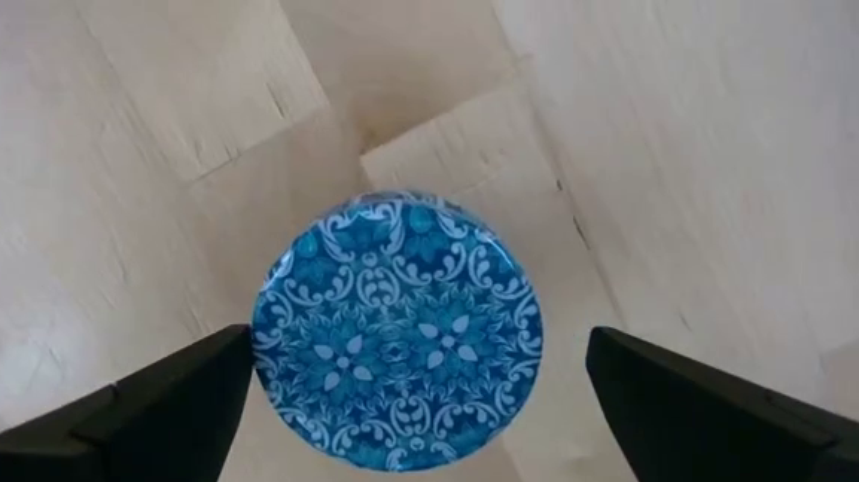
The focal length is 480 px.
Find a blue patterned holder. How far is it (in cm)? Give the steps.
Pixel: (398, 322)
Edges: (299, 434), (496, 237)
Apparent size = sqrt((496 - 299)**2 + (434 - 237)**2) = 279 px
Actual size ~ 6.1 cm
Depth = focal length * actual size / apparent size = 480 * 6.1 / 279 = 10.5 cm
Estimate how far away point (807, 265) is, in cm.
13.1
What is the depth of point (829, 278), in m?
0.132
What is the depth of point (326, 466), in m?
0.152
